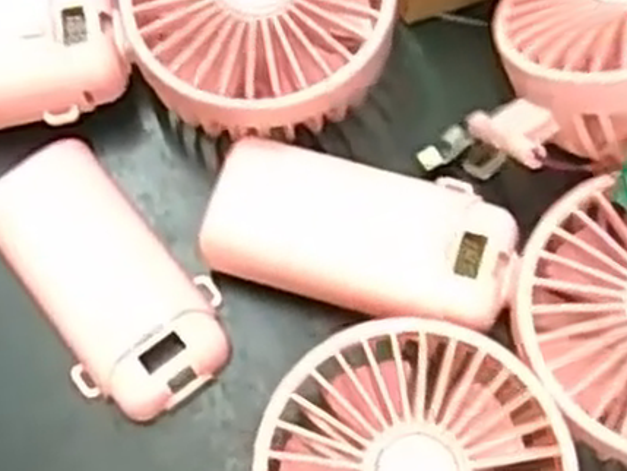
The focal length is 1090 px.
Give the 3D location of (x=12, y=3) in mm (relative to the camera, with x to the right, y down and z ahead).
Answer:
(-101, -78, 361)

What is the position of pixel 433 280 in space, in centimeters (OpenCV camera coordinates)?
(3.6, 1.3, 32.9)

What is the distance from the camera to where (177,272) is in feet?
1.159

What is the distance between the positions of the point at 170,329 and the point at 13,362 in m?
0.054

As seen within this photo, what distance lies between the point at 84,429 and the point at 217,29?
0.135 metres

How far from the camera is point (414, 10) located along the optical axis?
0.388 metres

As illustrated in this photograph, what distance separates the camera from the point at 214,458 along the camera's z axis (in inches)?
13.58

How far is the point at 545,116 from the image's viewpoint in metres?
0.336

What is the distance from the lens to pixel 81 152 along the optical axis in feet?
1.199

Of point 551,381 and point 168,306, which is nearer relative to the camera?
point 551,381

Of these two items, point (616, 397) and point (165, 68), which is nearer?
point (616, 397)

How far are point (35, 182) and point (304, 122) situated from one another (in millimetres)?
92

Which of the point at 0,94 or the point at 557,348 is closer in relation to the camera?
the point at 557,348

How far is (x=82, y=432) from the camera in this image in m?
0.350

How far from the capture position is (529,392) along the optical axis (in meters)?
0.310

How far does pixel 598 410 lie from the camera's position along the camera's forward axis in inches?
12.16

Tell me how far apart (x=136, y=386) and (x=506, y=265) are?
12.1cm

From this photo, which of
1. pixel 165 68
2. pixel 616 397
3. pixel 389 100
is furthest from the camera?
pixel 389 100

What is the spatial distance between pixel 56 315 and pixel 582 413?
0.164 meters

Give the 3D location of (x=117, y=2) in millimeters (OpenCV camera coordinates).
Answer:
(-65, -77, 358)

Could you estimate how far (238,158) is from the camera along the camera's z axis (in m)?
0.349

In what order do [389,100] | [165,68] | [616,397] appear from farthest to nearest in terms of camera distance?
[389,100], [165,68], [616,397]
